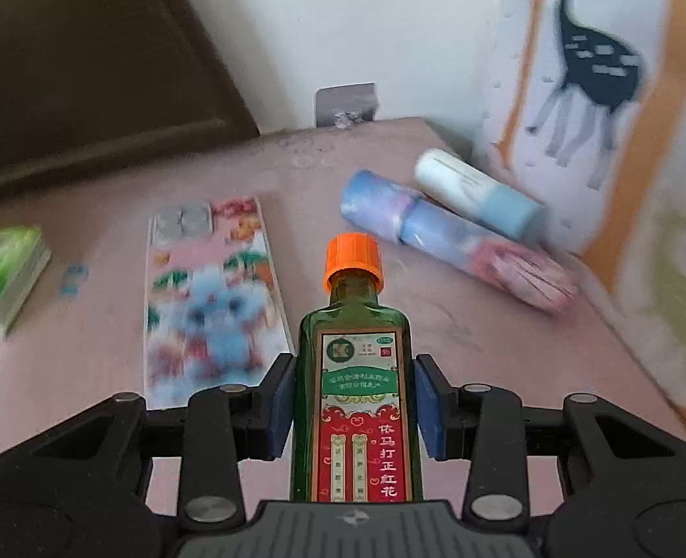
- Camera distance of the point located at 0,42?
- The point located at 0,42 sits about 24.7 centimetres away.
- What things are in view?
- Green bottle, cartoon-printed flat item, blue-and-pink tube, white-and-blue cylinder, green-and-white item, animal-print fabric, dark panel, gripper
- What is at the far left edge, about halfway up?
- A green-and-white boxy item, partly cut off
- Range to the cartoon-printed flat pack located at 212,296?
- I'd estimate 25.3 centimetres.
- the depth at the point located at 685,107?
- Close to 16.4 centimetres.
- Is it the pink tabletop located at 66,401 or the blue floral tube located at 450,247 that's closer to the camera?
- Closer: the pink tabletop
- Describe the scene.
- A black gripper holds a green bottle with an orange cap and a red label over a pinkish surface. Behind it lie a flat cartoon-printed item on the left and two cylindrical items on the right. A dark brown panel, a pale wall and an animal-print fabric are in the background.
